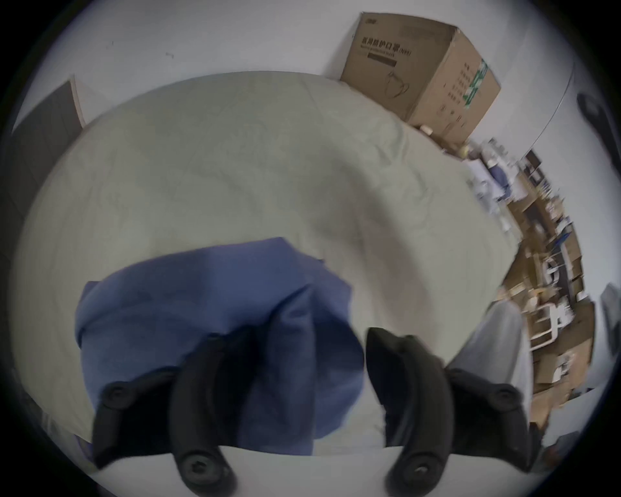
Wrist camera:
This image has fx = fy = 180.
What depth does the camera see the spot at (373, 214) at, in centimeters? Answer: 22.6 centimeters.
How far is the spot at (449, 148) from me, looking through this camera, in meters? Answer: 0.560 meters.
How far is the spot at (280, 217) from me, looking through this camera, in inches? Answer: 7.5 inches.
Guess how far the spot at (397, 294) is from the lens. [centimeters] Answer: 18.1 centimeters.
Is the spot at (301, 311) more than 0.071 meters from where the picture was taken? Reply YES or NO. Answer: YES.
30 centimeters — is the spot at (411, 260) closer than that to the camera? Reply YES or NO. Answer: YES.
